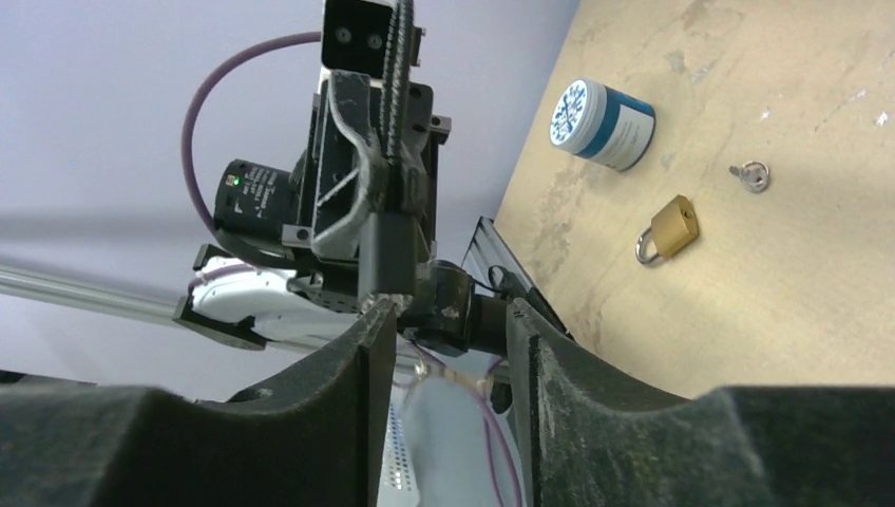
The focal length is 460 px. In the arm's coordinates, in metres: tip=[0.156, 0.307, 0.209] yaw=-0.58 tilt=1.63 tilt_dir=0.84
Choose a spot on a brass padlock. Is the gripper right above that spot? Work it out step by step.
Brass padlock: at (672, 231)
Where the gripper would land: (876, 418)
Gap right in the image ≈ -0.030 m
Gap up in the image ≈ 0.155 m
Image right, in the arm's axes = (cos(yaw), sin(yaw)) = (cos(-0.58), sin(-0.58)) = (0.836, -0.548)
Image up, in the arm's axes = (-sin(yaw), cos(yaw)) = (0.548, 0.836)
Move = gap right × image right + gap up × image up = -0.030 × (0.836, -0.548) + 0.155 × (0.548, 0.836) = (0.060, 0.146) m
Goal = tip + move = (0.156, 0.307) + (0.060, 0.146) = (0.216, 0.453) m
Length of the move = √(0.060² + 0.146²) = 0.158 m
Lined up (within 0.02 m)? 0.158 ≥ 0.02, so no
